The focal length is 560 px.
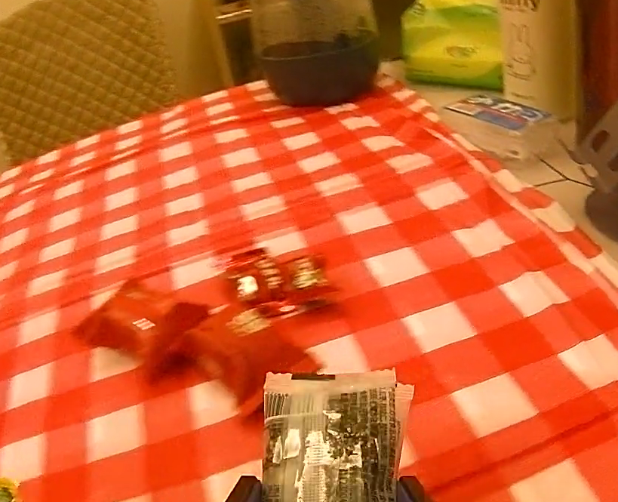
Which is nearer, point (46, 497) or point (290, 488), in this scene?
point (290, 488)

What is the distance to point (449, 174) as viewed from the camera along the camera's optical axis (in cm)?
38.3

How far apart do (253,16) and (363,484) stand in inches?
20.85

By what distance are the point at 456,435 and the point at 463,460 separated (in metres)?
0.01

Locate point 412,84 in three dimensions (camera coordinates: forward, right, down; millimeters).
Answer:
(594, 110, -185)

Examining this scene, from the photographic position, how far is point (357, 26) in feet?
1.75

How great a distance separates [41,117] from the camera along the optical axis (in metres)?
1.16

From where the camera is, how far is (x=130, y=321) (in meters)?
0.28

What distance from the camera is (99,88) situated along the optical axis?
3.846 feet

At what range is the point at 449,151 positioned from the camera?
0.41 meters

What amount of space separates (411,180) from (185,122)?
12.92 inches

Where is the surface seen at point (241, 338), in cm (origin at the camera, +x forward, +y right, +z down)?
(25.5, -3.1, 4.0)

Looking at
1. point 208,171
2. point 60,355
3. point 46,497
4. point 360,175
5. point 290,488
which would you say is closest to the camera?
point 290,488

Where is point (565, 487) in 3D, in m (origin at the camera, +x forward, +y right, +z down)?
(0.181, 0.097, 0.085)

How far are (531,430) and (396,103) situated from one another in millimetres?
392

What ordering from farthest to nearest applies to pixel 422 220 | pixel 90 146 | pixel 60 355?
pixel 90 146 → pixel 422 220 → pixel 60 355

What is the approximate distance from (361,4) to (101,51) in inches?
32.29

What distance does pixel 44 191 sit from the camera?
1.778 ft

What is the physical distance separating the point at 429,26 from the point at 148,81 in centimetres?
80.4

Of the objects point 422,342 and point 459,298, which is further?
point 459,298

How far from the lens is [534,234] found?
31.4 centimetres

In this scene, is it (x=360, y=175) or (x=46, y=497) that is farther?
(x=360, y=175)

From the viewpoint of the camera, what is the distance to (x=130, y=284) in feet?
1.07
